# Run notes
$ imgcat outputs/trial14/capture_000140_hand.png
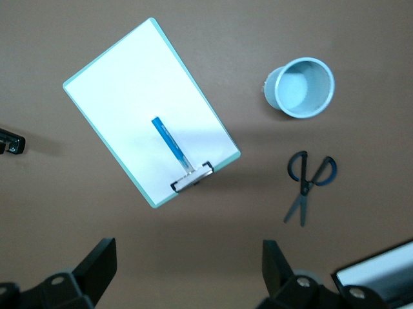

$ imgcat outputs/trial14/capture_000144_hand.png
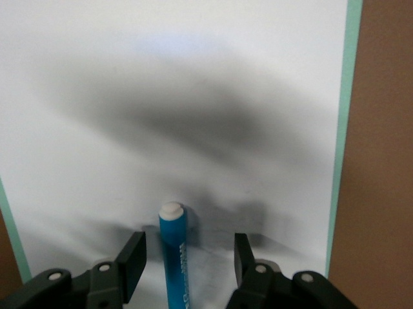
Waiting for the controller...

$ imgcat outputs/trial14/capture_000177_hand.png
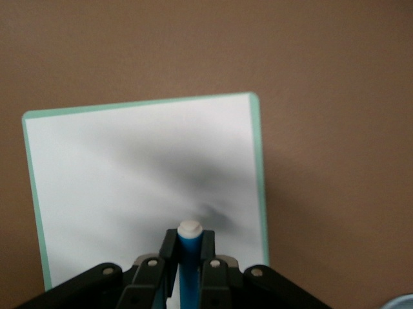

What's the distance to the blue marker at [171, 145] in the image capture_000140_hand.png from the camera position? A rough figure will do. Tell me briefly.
About 490 mm from the camera.
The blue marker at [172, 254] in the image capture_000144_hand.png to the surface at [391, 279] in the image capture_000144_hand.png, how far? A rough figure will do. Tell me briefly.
About 155 mm, straight-line.
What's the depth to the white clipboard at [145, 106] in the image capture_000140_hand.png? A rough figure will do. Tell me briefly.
I'd say 487 mm.
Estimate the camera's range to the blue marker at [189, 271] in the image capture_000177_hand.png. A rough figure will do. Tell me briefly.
The depth is 153 mm.
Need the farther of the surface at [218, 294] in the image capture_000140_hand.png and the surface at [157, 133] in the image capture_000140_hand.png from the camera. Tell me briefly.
The surface at [218, 294] in the image capture_000140_hand.png is further.
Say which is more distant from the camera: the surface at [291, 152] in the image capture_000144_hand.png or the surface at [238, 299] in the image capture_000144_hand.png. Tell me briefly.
That's the surface at [291, 152] in the image capture_000144_hand.png.
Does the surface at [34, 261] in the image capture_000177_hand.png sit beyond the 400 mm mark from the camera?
No
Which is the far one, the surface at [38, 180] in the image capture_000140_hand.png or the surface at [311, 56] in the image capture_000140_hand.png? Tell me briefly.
The surface at [38, 180] in the image capture_000140_hand.png, it's more distant.
